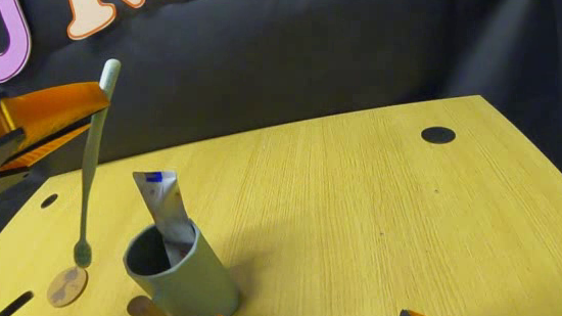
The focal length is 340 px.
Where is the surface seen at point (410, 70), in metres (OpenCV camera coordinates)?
(0.245, -0.198, 0.577)

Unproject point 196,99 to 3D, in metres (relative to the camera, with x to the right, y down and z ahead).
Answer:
(-0.170, -0.134, 0.634)

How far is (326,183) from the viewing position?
1.490 feet

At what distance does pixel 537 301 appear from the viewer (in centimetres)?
20.2

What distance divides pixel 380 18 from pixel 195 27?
13.13 inches

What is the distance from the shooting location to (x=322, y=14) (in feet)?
1.726

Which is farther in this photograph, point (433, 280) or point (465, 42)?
point (465, 42)

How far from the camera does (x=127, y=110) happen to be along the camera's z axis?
650 mm

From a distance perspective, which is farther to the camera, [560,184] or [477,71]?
[477,71]

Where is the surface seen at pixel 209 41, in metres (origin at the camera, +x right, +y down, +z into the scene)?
(-0.135, -0.245, 0.563)

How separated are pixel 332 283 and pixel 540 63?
667mm

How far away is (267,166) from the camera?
537mm

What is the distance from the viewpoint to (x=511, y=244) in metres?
0.269

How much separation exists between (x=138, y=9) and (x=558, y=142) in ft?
3.205

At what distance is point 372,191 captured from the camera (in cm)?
41.0

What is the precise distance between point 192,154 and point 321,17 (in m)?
0.388

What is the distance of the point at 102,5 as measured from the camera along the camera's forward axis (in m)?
0.504

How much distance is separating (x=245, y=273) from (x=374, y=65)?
46.8 cm

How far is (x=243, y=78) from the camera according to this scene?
60.4 cm

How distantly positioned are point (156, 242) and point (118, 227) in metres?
0.247

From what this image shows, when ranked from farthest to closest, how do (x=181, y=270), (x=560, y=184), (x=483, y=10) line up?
(x=483, y=10) → (x=560, y=184) → (x=181, y=270)

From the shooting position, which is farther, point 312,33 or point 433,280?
point 312,33

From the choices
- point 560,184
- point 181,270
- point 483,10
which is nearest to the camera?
point 181,270
